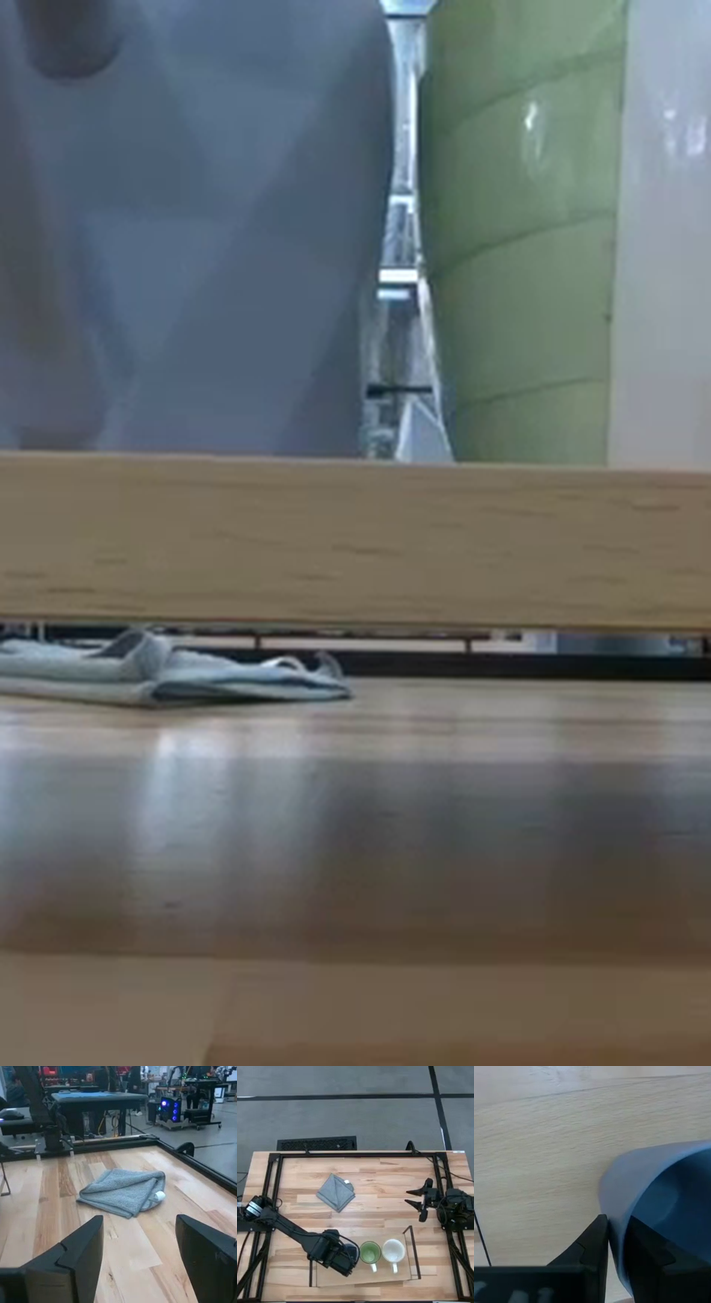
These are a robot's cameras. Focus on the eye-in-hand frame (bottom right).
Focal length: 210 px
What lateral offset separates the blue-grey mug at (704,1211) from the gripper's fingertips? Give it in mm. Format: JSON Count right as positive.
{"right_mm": 67}
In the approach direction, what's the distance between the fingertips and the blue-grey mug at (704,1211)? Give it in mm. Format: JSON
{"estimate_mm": 37}
